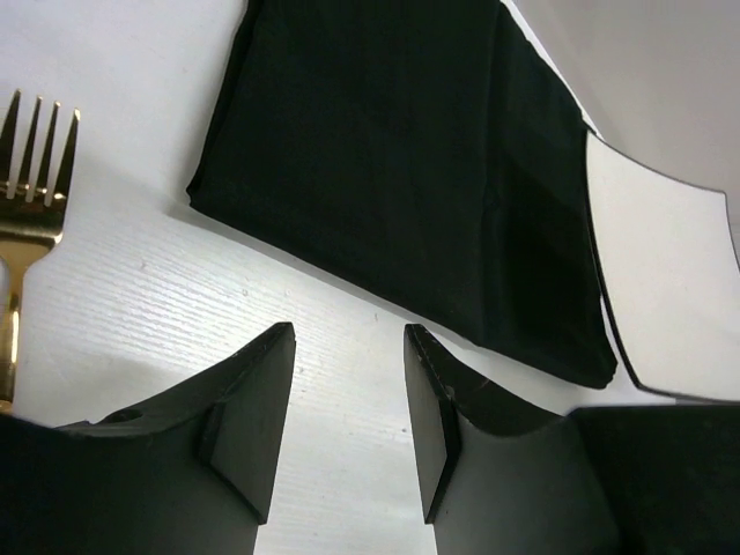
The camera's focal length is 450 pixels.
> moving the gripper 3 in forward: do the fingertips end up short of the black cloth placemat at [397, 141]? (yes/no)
yes
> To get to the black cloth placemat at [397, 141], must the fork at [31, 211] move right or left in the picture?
right
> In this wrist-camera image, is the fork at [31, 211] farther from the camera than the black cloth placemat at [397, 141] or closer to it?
closer
